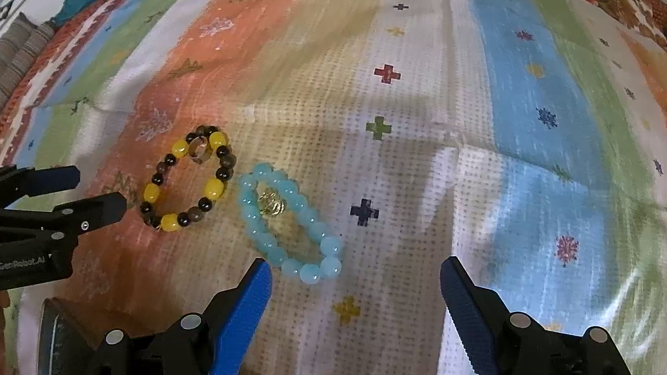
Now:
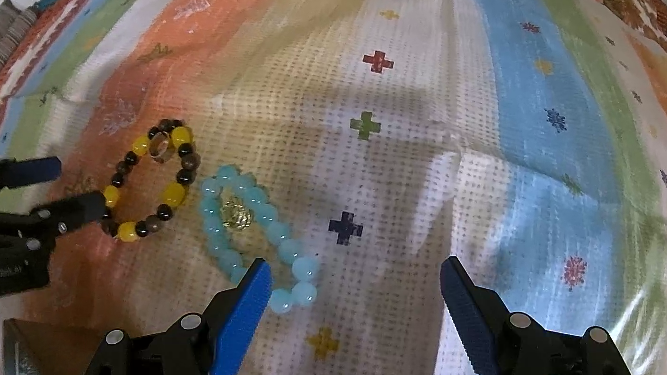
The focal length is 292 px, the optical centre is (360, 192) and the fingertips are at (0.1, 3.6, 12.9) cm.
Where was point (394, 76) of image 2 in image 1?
[402, 86]
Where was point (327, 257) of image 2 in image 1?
[349, 237]
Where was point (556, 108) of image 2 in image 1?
[547, 107]
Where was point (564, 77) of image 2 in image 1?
[555, 78]
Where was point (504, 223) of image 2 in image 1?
[500, 206]
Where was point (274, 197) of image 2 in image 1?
[303, 189]
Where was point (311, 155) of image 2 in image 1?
[334, 153]
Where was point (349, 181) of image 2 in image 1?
[366, 174]
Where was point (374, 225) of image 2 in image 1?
[388, 209]
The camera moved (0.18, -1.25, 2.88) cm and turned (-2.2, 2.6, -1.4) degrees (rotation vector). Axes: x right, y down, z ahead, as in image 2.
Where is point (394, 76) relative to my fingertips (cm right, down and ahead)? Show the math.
Match in image 1: (402, 86)
Lens distortion: small
Without the rotation = (402, 86) rotated by (2.2, -2.6, 1.4) degrees = (392, 75)
Shift in x = 392 - 394 = -2 px, too small to triangulate
Depth by eye ≈ 17.5 cm
Right of the camera ≈ 2.2 cm
Down from the camera ≈ -7.4 cm
Offset = (right, down, depth) - fingertips = (2.2, -7.4, 17.5) - (0.1, 3.6, 12.9) = (2.1, -11.0, 4.6) cm
Is that point where the fingertips would close? no
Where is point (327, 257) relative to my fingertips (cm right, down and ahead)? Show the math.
Match in image 1: (349, 237)
Lens distortion: small
Without the rotation = (349, 237) rotated by (2.2, -2.6, 1.4) degrees = (335, 225)
Shift in y = 225 - 257 = -32 px
Pixels from centre = 225 - 192 = 33 px
Depth = (focal length · move down - pixels from centre · move ahead) / shift = (292 · (-1.25) - 33 · 2.88) / (-32) = (-365 - 95.04) / (-32) = -460.04 / (-32) = 14.4 cm
Right of the camera = (x - centre x) · depth / focal length = (327 - 360) · 14.4 / 292 = -1.6 cm
Down from the camera = (y - centre y) · depth / focal length = (257 - 192) · 14.4 / 292 = 3.2 cm
Offset = (right, down, depth) - fingertips = (-1.6, 3.2, 14.4) - (0.1, 3.6, 12.9) = (-1.7, -0.4, 1.5) cm
Is that point where the fingertips would close? no
